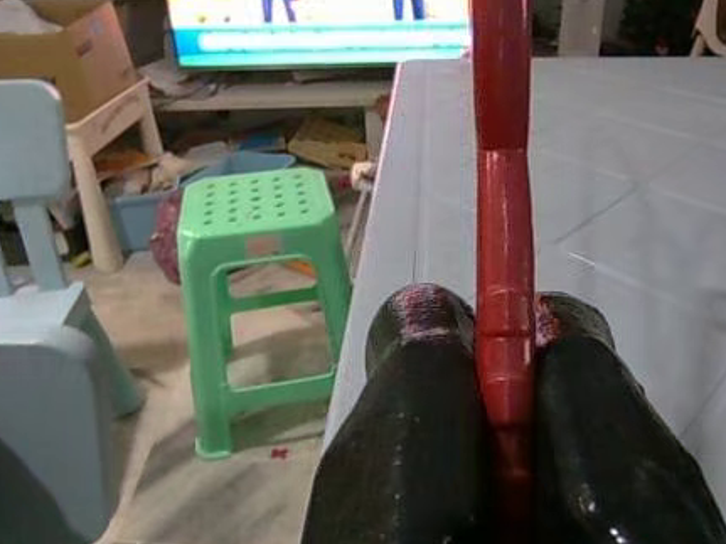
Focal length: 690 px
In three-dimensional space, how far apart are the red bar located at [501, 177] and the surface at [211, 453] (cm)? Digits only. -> 123.7
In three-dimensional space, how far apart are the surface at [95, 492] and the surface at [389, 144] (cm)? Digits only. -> 33.9
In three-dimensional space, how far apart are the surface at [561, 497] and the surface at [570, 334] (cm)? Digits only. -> 2.5
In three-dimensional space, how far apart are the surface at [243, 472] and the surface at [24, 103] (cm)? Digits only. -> 69.2
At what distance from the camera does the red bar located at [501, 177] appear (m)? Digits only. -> 0.083
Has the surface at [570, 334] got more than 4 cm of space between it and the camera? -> Yes
